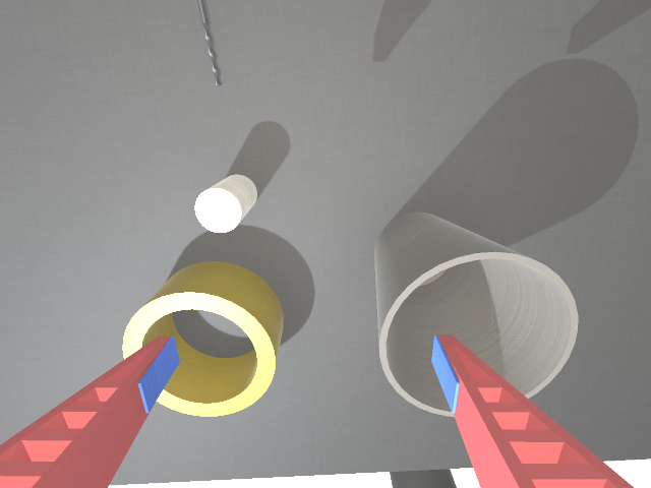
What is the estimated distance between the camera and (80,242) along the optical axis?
24.6cm

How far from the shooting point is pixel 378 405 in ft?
0.983

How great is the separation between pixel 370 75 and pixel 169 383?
0.247 m

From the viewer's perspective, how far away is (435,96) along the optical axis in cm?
21.2

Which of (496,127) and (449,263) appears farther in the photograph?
(496,127)

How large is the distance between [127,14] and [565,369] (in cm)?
40.9

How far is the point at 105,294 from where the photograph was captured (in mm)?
260

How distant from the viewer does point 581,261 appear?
25.2 cm

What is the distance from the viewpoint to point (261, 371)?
22.7cm

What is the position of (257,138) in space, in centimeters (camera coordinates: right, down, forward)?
(-4.4, -6.9, 22.1)

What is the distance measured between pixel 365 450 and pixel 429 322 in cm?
17.9

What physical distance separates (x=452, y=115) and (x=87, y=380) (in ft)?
1.166

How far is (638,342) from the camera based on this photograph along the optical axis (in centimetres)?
27.7

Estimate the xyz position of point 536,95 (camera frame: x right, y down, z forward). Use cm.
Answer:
(13.3, -9.4, 21.2)

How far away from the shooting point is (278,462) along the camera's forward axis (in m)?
0.324

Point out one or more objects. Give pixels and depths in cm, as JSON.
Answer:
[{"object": "cup", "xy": [467, 307], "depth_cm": 21.4}, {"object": "cylinder", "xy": [226, 203], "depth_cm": 18.7}]

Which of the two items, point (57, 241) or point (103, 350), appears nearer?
point (57, 241)

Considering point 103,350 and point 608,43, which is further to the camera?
point 103,350
